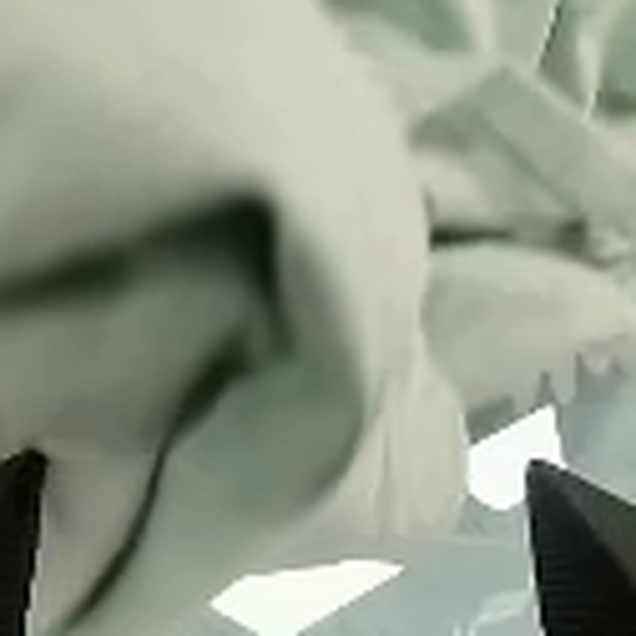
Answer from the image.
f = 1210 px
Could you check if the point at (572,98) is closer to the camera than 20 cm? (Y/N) N
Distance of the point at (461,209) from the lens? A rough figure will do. It's roughly 37 cm from the lens.
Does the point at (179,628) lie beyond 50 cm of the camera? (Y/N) N
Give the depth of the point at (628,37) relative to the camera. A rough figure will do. Its depth is about 41 cm.
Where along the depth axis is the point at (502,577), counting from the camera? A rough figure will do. The camera is 40 cm from the point at (502,577).
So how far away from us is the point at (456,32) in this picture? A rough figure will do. Estimated at 36 cm.
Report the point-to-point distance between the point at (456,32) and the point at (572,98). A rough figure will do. Straight line: 6 cm.
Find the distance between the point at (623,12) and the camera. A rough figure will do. 41 cm, roughly.
